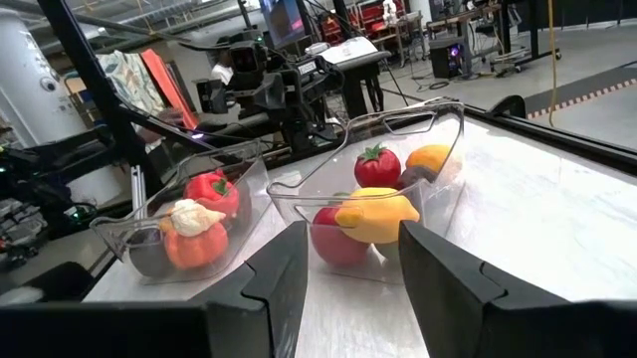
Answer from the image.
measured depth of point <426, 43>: 471.4 centimeters.
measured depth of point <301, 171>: 67.8 centimeters.
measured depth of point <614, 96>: 260.5 centimeters.
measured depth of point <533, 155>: 45.9 centimeters.
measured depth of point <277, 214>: 52.5 centimeters.
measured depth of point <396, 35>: 455.5 centimeters.
